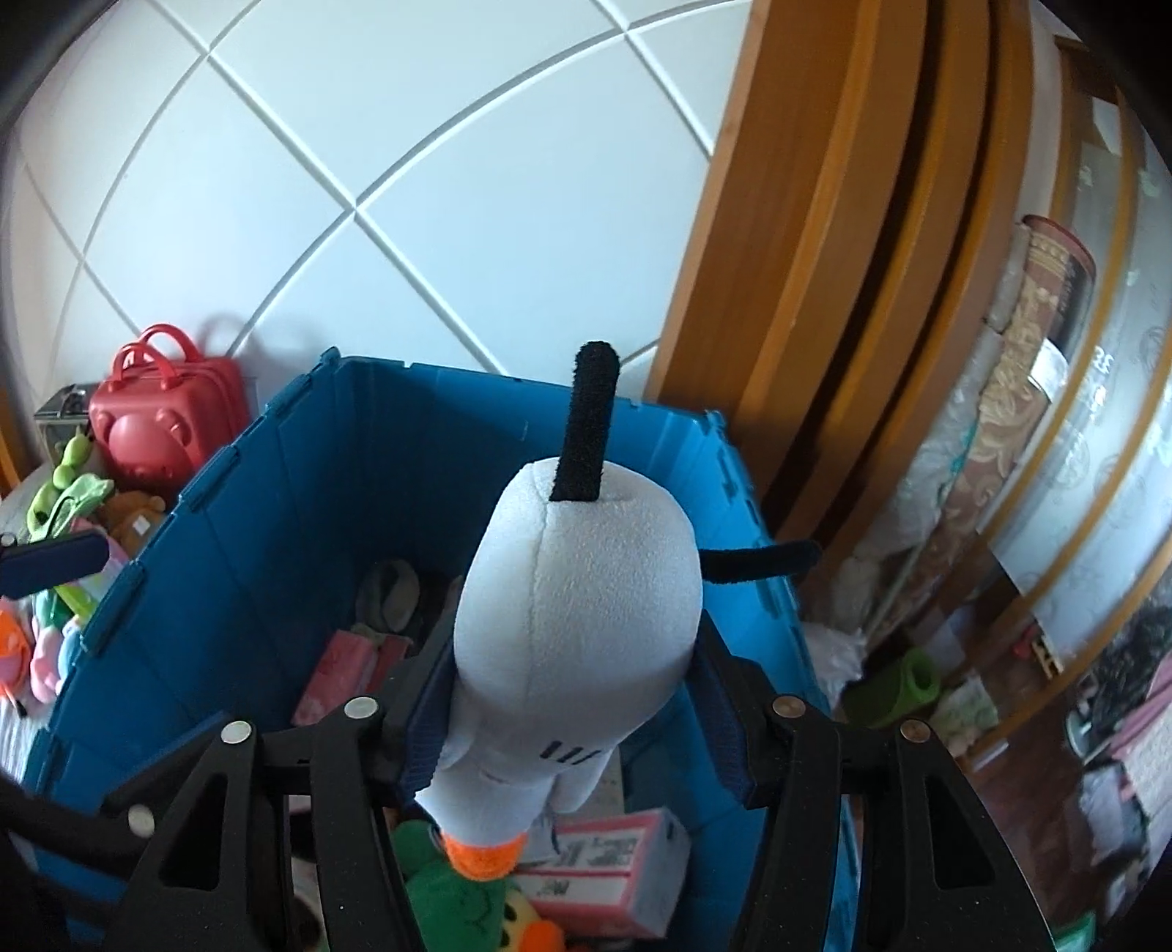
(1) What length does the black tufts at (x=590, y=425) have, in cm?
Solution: I'd say 3.5 centimetres.
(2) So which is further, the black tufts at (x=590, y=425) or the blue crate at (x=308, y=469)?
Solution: The blue crate lies farther out.
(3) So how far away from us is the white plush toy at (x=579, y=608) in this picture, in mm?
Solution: It's roughly 83 millimetres from the lens.
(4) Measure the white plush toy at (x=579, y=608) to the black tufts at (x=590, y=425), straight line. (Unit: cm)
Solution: Approximately 3.6 centimetres.
